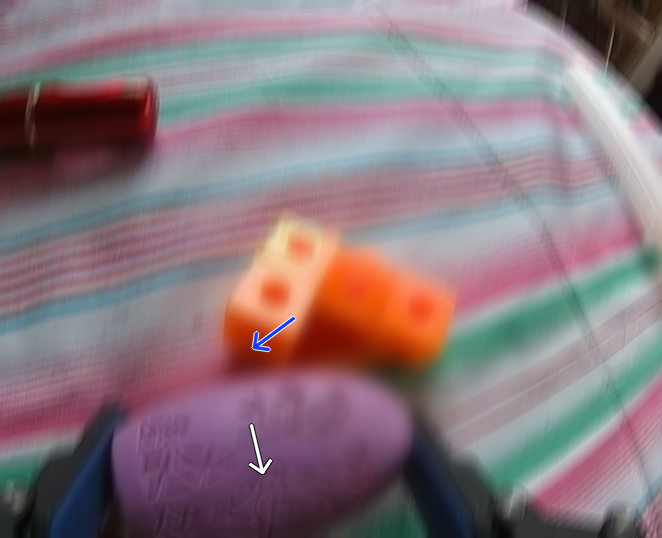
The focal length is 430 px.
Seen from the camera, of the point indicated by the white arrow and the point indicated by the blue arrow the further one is the point indicated by the blue arrow.
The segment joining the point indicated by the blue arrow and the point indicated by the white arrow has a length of 1.6 in.
